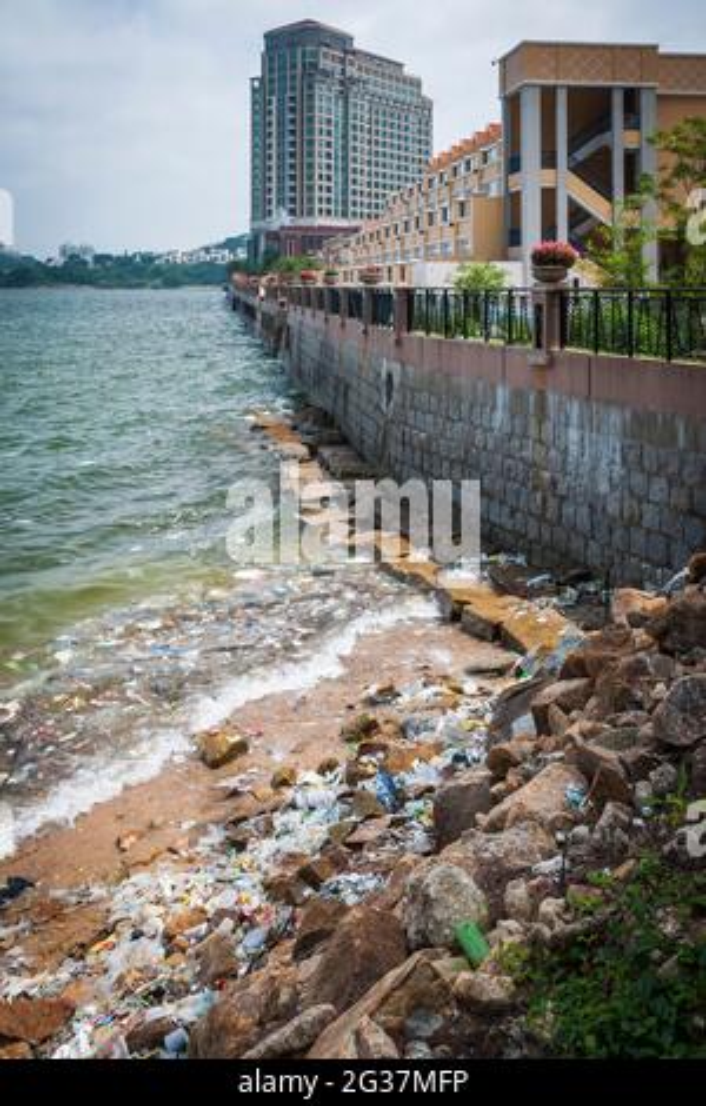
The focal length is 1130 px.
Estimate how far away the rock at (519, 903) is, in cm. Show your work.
Edge pixels: (519, 878), (519, 922)
Actual span ~ 19.0 cm
Apparent span = 922 - 878 = 44 px
Distance = focal length * actual span / apparent span = 1130 * 19.0 / 44 = 488.0 cm
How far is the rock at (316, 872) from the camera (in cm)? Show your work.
Edge pixels: (303, 883), (329, 858)
Actual span ~ 20.5 cm
Apparent span = sqrt((329 - 303)**2 + (883 - 858)**2) = 36 px
Distance = focal length * actual span / apparent span = 1130 * 20.5 / 36 = 643.5 cm
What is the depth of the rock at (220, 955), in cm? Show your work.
Edge pixels: (215, 932), (215, 984)
Actual span ~ 27.3 cm
Apparent span = 984 - 932 = 52 px
Distance = focal length * actual span / apparent span = 1130 * 27.3 / 52 = 593.2 cm
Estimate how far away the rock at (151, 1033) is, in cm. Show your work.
Edge pixels: (124, 1039), (177, 1026)
Actual span ~ 26.0 cm
Apparent span = sqrt((177 - 124)**2 + (1039 - 1026)**2) = 55 px
Distance = focal length * actual span / apparent span = 1130 * 26.0 / 55 = 534.2 cm
